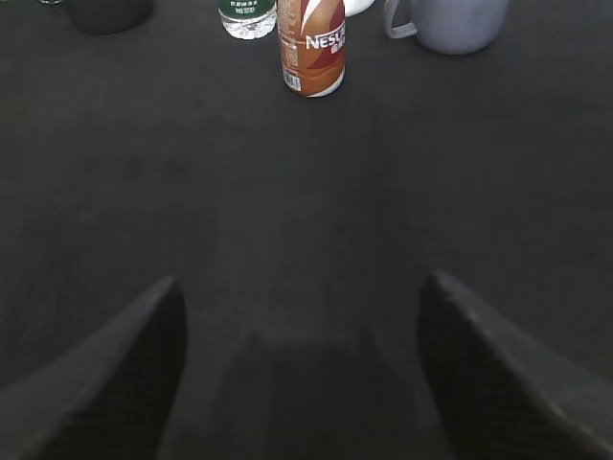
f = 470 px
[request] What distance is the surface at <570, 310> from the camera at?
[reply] 0.270m
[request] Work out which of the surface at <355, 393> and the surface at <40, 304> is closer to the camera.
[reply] the surface at <355, 393>
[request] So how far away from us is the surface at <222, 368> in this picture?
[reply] 0.263m
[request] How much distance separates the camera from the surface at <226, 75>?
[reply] 0.423m
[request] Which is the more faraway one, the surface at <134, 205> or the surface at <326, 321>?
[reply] the surface at <134, 205>
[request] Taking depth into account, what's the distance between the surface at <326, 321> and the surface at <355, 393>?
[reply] 0.043m
